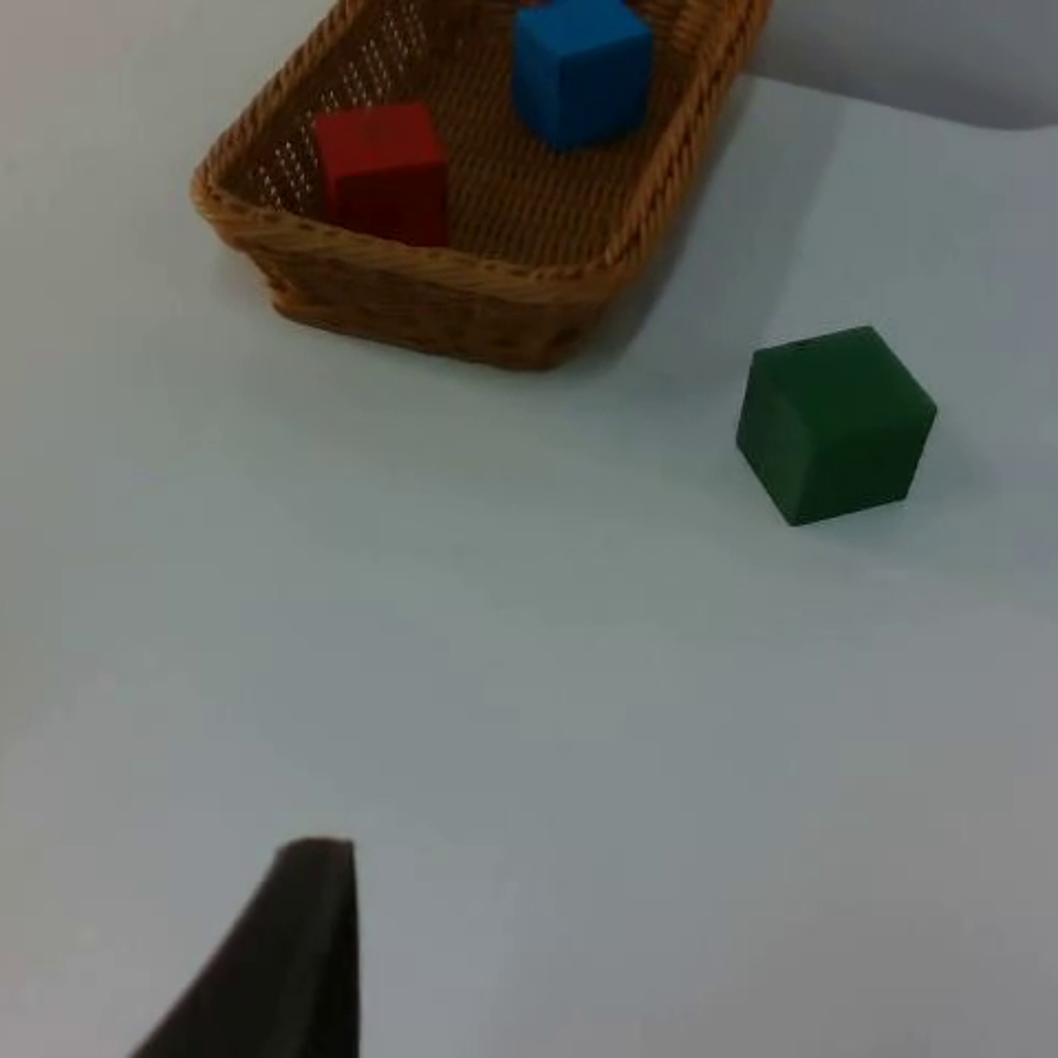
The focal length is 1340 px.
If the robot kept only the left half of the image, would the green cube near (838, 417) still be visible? No
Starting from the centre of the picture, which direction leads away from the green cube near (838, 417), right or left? Left
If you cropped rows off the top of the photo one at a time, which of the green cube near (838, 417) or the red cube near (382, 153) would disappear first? The red cube
